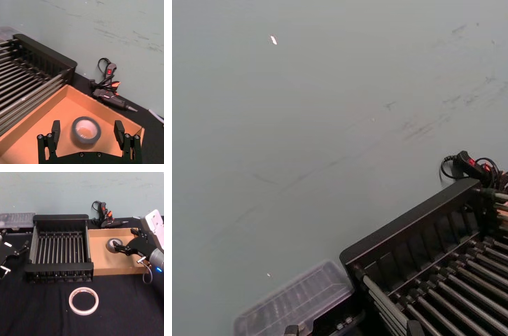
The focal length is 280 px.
viewer distance to the point at (433, 99) = 46.1 cm
viewer distance to the point at (440, 88) = 46.2 cm
viewer distance to the point at (226, 159) = 36.7 cm
viewer distance to the point at (426, 124) = 46.6 cm
viewer distance to the point at (363, 96) = 41.2 cm
viewer distance to the point at (180, 104) = 33.7 cm
the point at (267, 71) camera depth = 35.7 cm
